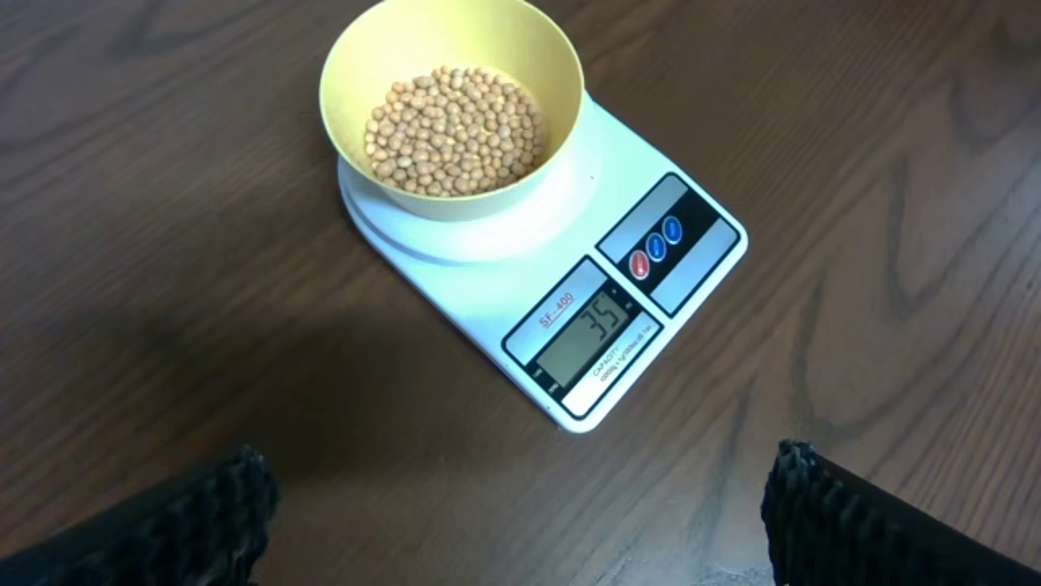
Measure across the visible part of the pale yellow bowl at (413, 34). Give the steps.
Actual size ≈ 11.8 cm
Opposite edges: (321, 109), (579, 109)
Apparent size = 579 − 321 = 258 px
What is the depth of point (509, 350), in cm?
26.0
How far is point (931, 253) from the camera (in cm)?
31.6
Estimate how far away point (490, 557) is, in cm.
24.2
